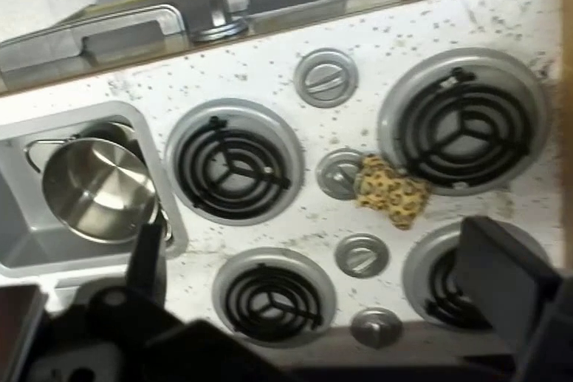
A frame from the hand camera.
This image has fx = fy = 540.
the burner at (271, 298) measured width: 10.6cm
